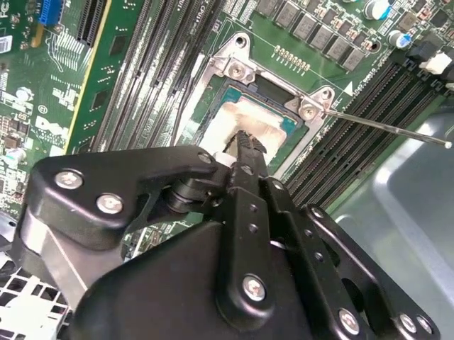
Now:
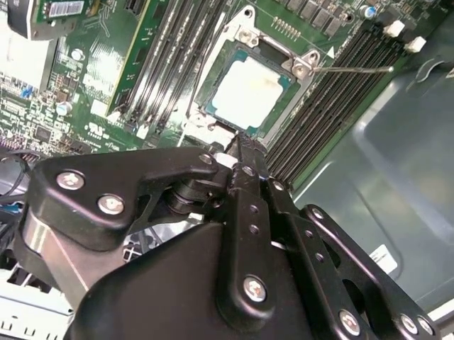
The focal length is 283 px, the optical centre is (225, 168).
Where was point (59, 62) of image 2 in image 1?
[2, 103]
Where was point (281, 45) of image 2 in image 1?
[284, 82]
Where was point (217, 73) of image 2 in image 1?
[203, 115]
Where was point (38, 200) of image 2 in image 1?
on the gripper
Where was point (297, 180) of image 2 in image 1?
hidden
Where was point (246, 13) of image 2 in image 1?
[238, 41]
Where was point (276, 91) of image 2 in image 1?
[277, 137]
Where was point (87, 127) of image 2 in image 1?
hidden
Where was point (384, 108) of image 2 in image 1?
[414, 156]
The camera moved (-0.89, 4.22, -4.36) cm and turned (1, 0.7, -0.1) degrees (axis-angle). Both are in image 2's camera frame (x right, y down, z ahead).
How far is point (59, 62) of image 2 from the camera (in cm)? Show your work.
Same point in image 1: (2, 103)
Lens distortion: small
With the camera's turn undone = (2, 103) rotated by (-1, -0.7, 0.1) degrees = (-3, 107)
Parallax in x = -3 - 59 = -62 px
Pixels from centre = -3 - 225 = -228 px
Depth = (focal length · move right - pixels from centre · move ahead) / parallax = (283 · (-0.89) - (-228) · (-4.36)) / (-62) = (-251.87 - 994.08) / (-62) = -1245.95 / (-62) = 20.1 cm
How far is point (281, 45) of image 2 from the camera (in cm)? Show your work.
Same point in image 1: (284, 82)
Lens distortion: small
With the camera's turn undone = (284, 82) rotated by (-1, -0.7, 0.1) degrees = (280, 88)
Parallax in y = 88 - 45 = 43 px
Pixels from centre = 88 - 168 = -80 px
Depth = (focal length · move down - pixels from centre · move ahead) / parallax = (283 · 4.22 - (-80) · (-4.36)) / 43 = (1194.26 - 348.8) / 43 = 845.46 / 43 = 19.7 cm
